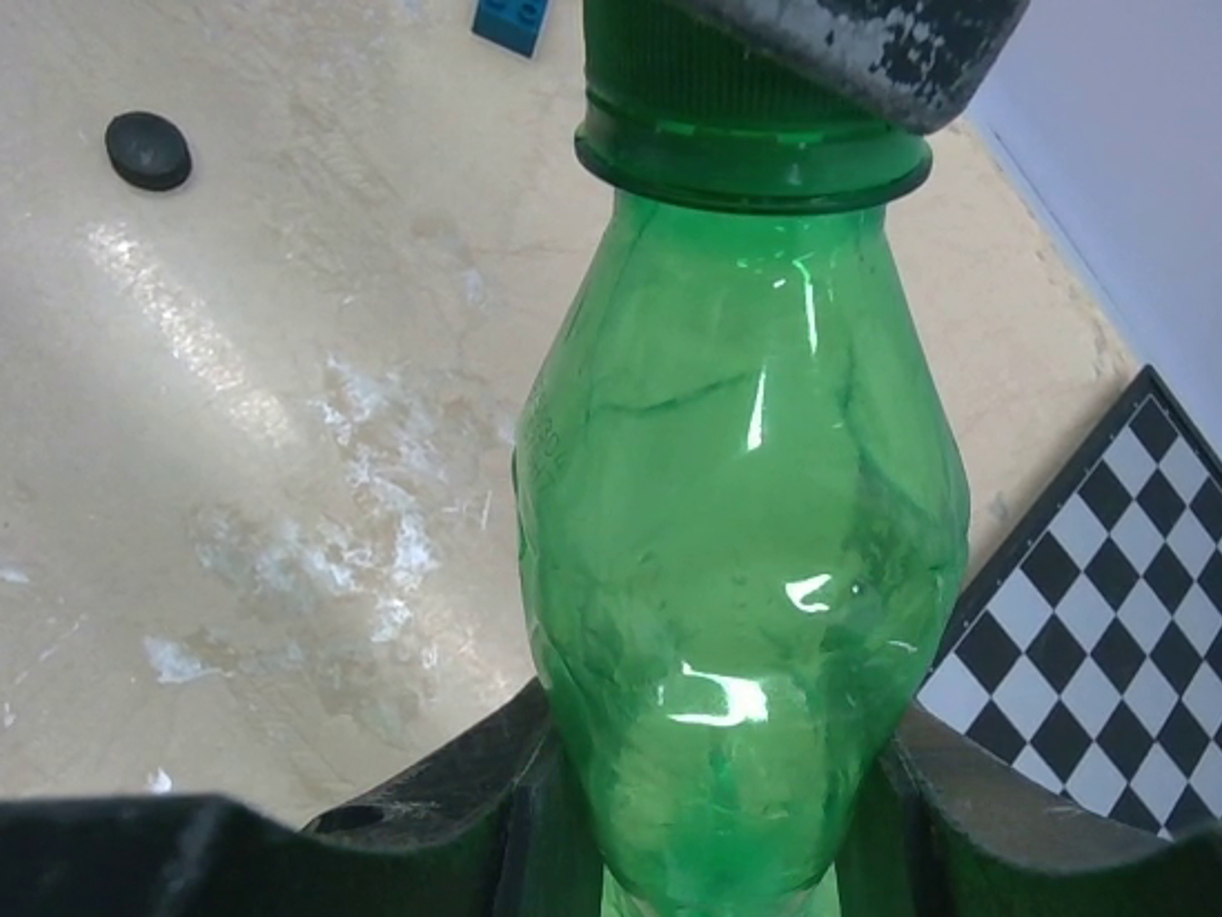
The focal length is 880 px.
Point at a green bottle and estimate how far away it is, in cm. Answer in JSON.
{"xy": [744, 495], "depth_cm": 8.6}
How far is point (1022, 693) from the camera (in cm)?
49.5
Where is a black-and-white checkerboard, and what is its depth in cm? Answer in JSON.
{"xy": [1145, 655], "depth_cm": 54.0}
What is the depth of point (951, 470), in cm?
9.9
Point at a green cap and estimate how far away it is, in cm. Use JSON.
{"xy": [700, 123], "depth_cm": 7.2}
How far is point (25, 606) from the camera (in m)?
0.33
